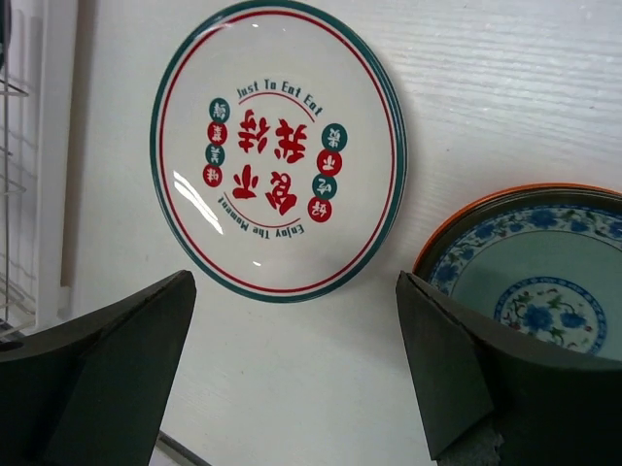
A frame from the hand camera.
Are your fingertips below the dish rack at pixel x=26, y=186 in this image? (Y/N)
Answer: Y
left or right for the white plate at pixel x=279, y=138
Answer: left
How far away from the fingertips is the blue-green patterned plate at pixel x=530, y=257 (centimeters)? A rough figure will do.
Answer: 14
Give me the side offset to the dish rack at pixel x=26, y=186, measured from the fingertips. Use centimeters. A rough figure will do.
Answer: left by 31
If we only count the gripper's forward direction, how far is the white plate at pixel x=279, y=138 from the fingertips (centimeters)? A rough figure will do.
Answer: 14
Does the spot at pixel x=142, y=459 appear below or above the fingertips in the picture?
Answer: below
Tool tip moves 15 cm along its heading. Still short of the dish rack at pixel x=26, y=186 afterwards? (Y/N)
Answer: Y
